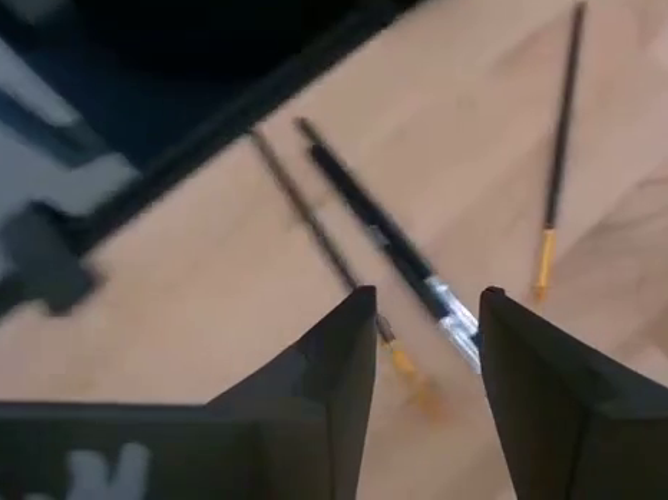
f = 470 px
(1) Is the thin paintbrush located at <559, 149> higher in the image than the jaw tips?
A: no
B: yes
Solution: B: yes
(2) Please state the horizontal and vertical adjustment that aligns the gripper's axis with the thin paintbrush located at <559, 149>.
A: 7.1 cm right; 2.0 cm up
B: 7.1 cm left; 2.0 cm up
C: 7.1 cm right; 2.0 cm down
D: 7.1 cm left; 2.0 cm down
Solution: A: 7.1 cm right; 2.0 cm up
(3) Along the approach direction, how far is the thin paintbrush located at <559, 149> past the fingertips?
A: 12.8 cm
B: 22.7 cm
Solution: A: 12.8 cm
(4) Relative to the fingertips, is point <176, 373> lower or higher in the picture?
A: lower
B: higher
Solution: A: lower
